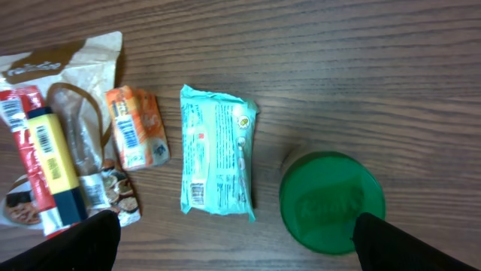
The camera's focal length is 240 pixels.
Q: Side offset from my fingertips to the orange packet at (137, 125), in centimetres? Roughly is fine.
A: left by 9 cm
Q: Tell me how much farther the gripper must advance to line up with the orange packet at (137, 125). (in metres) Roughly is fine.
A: 0.13 m
